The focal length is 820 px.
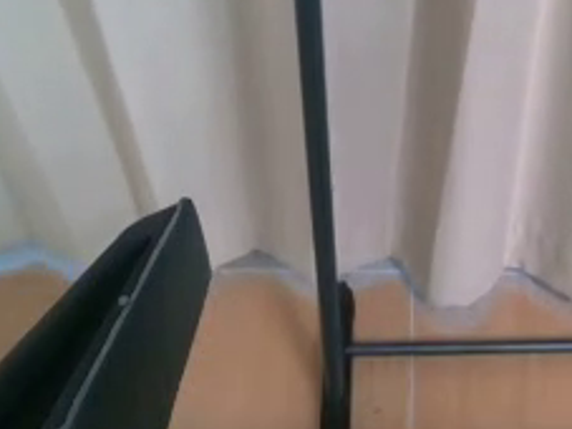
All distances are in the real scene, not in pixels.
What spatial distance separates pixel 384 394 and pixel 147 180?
42.2cm

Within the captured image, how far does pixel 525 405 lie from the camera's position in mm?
1062

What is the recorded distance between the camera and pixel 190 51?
1.043 metres

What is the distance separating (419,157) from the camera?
1.074 meters

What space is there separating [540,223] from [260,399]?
45.7 centimetres

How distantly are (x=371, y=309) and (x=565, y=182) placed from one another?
0.347m

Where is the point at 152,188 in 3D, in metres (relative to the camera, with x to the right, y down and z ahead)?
(-0.169, -0.033, 1.145)

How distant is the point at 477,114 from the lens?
98.4 centimetres

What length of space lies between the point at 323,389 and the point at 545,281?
0.373 metres

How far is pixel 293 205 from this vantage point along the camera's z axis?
3.845 ft

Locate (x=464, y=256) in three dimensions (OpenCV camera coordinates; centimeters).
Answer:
(24.8, 5.7, 112.9)

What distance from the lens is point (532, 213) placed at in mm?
1128

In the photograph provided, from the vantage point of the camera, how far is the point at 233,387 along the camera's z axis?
1.152 metres

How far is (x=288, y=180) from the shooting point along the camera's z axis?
3.759ft

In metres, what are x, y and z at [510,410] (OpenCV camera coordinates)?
(0.296, 0.261, 1.059)

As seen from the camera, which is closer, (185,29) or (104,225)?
(185,29)

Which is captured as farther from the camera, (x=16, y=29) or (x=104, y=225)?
(x=104, y=225)

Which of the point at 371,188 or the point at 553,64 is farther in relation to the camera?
the point at 371,188

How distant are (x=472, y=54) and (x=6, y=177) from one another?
671 mm

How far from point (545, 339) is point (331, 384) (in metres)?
0.326

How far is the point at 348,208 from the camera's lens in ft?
3.797
